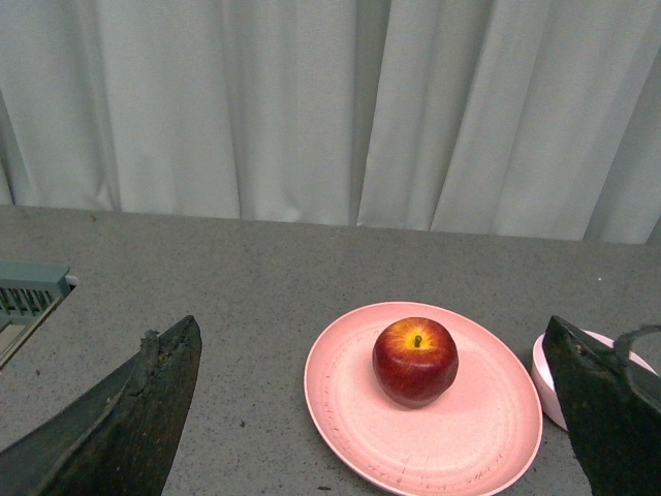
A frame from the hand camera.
When packing items in order from the camera's right side to its left side, would the gripper be packed after the apple? yes
If this photo were printed across a two-page spread, which page would the plate at pixel column 467, row 444 be on, left or right? right
If this photo were rotated 180 degrees, would the plate at pixel column 467, row 444 end up right of centre? no
